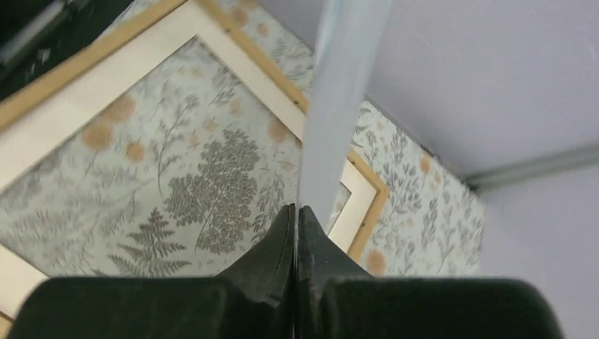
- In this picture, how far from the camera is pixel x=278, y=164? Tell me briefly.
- The z-distance from the camera to pixel x=278, y=164 is 49 centimetres.
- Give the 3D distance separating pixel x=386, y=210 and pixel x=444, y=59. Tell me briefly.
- The vector from pixel x=386, y=210 to pixel x=444, y=59 has a length of 25 centimetres.
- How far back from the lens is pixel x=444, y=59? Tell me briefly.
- Seen from the camera, pixel x=444, y=59 lies at a depth of 57 centimetres.
